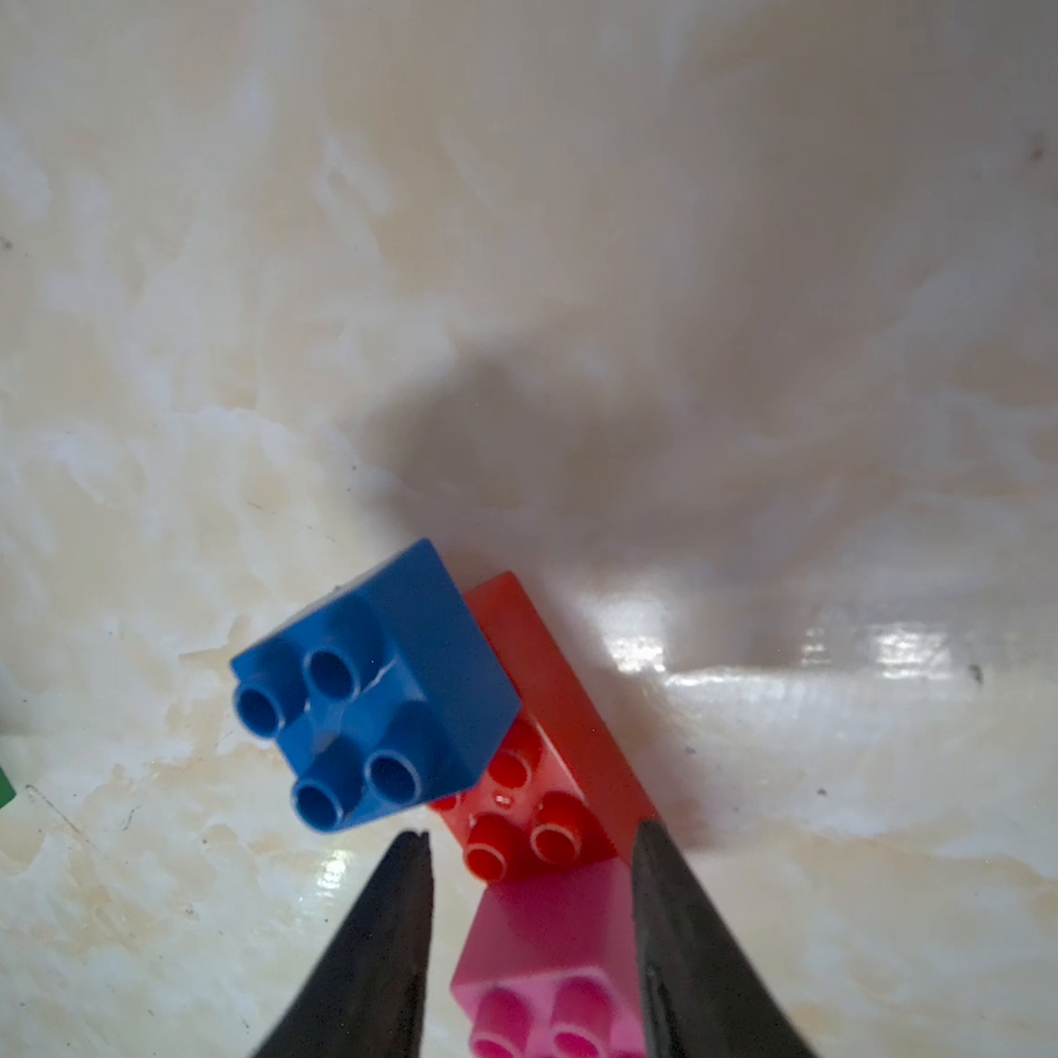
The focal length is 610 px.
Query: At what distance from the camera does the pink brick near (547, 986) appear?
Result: Looks like 3.8 inches.
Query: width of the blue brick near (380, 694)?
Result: I'd estimate 1.5 inches.
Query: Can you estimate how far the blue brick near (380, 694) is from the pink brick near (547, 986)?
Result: Around 2.1 inches, point to point.
